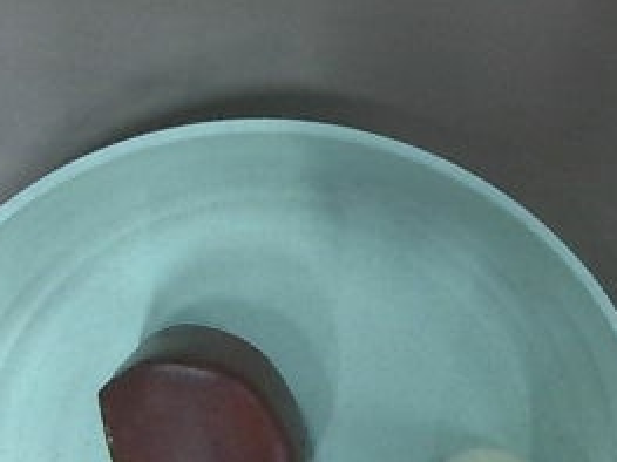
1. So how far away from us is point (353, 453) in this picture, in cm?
Approx. 29.4cm
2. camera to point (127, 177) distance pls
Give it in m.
Approx. 0.267m
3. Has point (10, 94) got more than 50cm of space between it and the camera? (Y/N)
N
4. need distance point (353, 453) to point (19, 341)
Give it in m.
Approx. 0.091m
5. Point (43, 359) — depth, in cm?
Approx. 29.2cm
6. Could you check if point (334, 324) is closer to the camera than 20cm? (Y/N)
N
